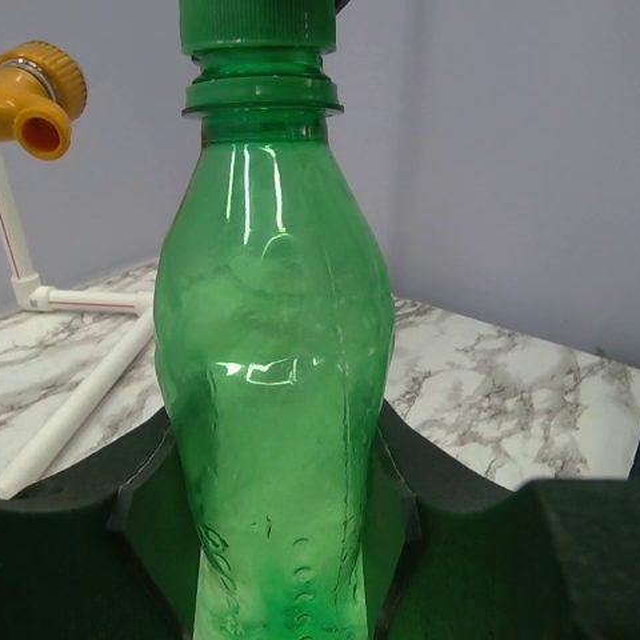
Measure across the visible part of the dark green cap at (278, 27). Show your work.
Physical span ≈ 2.8 cm
Edges: (180, 27), (335, 27)
Apparent span = 335 - 180 = 155 px
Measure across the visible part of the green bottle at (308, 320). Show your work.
Physical span ≈ 4.7 cm
Edges: (156, 320), (392, 320)
Apparent span = 392 - 156 = 236 px
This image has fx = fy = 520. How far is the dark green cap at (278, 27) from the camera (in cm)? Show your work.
Depth = focal length × physical span / apparent span = 520 × 2.8 / 155 = 9.4 cm
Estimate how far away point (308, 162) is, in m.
0.10
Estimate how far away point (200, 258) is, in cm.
9.4
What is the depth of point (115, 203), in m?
0.79
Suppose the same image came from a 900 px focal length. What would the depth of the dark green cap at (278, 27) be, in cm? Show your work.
Depth = focal length × physical span / apparent span = 900 × 2.8 / 155 = 16.3 cm
